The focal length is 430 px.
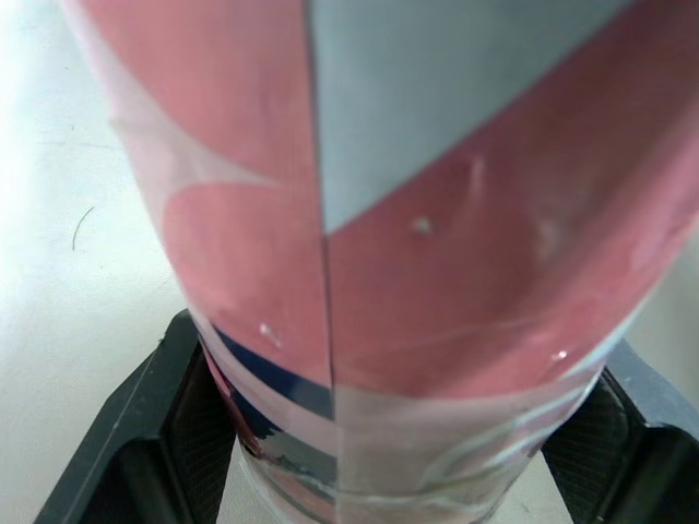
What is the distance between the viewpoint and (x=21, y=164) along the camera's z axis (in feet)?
0.431

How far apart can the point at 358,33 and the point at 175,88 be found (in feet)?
0.085

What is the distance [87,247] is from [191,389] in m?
0.077

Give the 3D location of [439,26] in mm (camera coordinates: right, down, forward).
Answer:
(11, -28, 51)

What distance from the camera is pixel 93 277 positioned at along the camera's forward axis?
0.379 ft

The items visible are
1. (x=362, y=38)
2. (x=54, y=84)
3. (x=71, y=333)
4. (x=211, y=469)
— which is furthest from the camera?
(x=54, y=84)

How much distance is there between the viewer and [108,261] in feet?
0.386

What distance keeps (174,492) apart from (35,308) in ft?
0.259

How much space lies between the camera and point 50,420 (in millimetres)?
100

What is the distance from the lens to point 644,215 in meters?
0.066

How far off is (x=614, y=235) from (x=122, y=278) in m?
0.114

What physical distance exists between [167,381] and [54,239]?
0.083m

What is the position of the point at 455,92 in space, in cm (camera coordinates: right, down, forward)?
(1.3, -2.0, 5.2)

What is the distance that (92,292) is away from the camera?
11.4 centimetres

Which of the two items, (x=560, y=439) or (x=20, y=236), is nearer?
(x=560, y=439)

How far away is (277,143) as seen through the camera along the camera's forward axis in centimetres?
5.0

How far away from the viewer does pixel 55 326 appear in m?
0.110

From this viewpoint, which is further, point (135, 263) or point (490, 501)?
point (135, 263)

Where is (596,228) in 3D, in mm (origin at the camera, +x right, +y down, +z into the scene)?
(35, -5, 61)

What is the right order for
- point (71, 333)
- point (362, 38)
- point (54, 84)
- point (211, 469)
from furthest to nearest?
point (54, 84) → point (71, 333) → point (211, 469) → point (362, 38)

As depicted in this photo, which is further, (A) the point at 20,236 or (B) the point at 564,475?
(A) the point at 20,236

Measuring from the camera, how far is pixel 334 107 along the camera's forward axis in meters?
0.050

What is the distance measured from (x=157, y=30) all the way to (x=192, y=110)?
14mm
